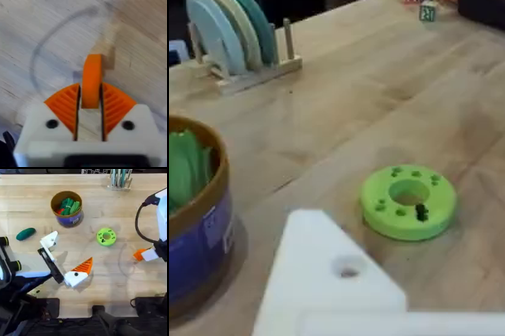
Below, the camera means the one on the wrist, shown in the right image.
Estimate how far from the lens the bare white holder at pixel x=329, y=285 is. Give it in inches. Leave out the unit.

4.4

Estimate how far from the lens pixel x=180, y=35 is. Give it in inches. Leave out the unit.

61.3

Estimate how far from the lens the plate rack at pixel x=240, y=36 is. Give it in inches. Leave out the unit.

22.9

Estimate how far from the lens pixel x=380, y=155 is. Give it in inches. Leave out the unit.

19.1

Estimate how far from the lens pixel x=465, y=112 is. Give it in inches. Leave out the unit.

21.8

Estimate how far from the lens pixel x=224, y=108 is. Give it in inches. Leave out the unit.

22.6

